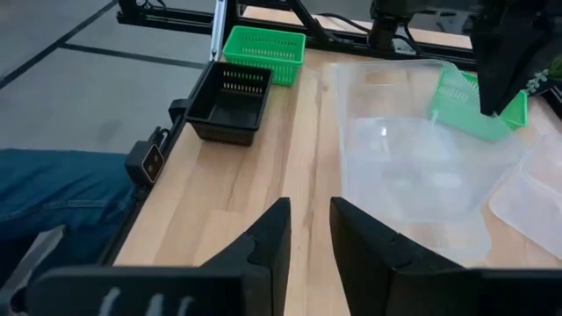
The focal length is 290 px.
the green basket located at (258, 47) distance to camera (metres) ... 0.597
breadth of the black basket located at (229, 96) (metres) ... 0.126
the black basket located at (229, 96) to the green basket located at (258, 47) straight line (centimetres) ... 14.3
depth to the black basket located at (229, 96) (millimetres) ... 529
